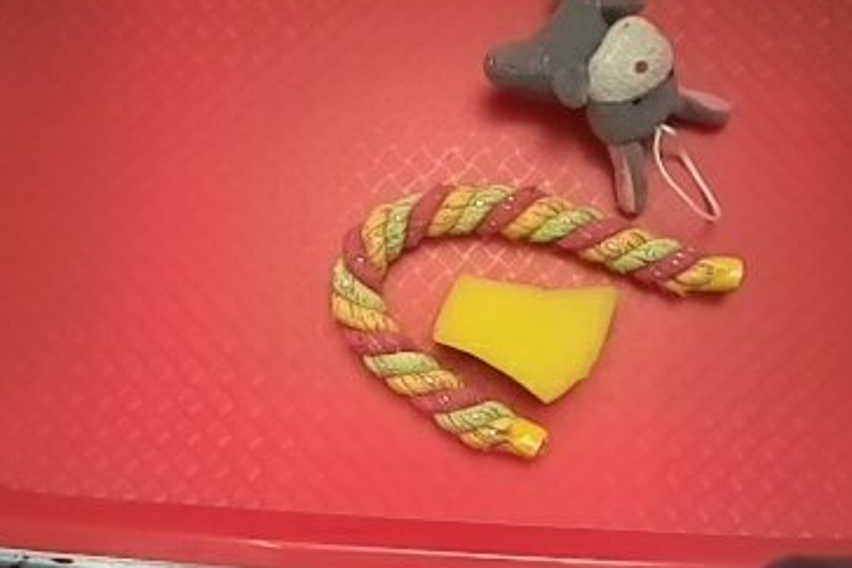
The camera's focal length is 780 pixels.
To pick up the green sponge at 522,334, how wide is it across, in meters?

approximately 0.036 m

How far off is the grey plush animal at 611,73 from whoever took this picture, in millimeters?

approximately 270 mm

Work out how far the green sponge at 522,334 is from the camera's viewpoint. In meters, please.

approximately 0.282 m

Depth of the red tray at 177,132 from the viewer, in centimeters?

approximately 30.0 cm

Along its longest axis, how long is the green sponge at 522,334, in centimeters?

approximately 6.0 cm

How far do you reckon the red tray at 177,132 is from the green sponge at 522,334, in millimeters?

approximately 155 mm

